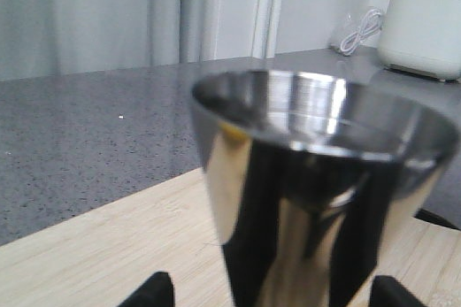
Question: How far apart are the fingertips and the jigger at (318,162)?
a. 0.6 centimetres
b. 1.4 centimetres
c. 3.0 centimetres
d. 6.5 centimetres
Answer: d. 6.5 centimetres

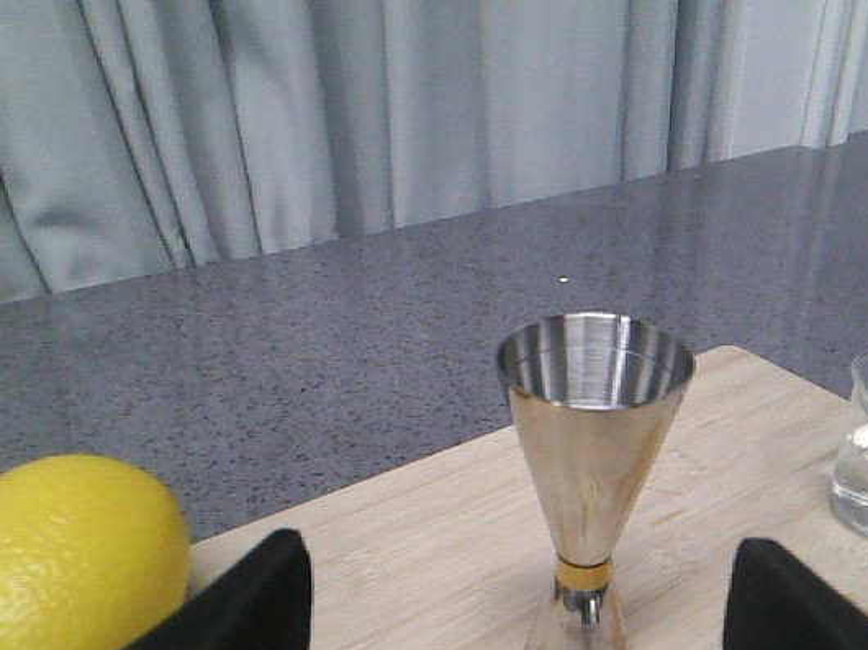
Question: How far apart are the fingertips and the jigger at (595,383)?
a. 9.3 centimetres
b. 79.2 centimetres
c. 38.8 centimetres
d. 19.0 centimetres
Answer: a. 9.3 centimetres

